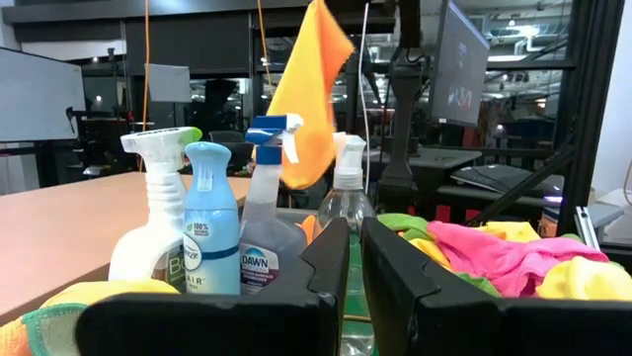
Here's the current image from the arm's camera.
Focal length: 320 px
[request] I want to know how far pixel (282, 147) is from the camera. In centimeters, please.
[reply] roughly 38.5 centimeters
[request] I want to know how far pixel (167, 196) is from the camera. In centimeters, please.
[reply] roughly 36.4 centimeters
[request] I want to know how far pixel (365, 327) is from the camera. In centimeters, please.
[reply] roughly 35.6 centimeters
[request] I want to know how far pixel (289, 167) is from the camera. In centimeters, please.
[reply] roughly 39.0 centimeters
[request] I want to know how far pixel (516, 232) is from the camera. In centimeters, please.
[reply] roughly 55.1 centimeters
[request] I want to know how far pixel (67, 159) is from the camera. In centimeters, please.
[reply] roughly 340.6 centimeters
